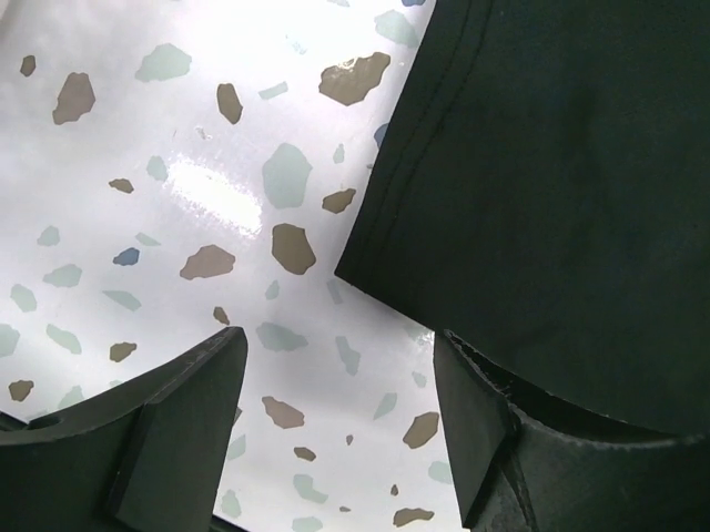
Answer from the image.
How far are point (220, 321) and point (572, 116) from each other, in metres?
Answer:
about 0.156 m
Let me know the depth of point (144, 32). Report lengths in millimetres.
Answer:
about 148 mm
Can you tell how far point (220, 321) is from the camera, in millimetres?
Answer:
about 175 mm
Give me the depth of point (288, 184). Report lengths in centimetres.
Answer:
about 16.2 cm
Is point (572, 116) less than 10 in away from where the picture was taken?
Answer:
yep
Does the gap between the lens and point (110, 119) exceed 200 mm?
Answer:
nope
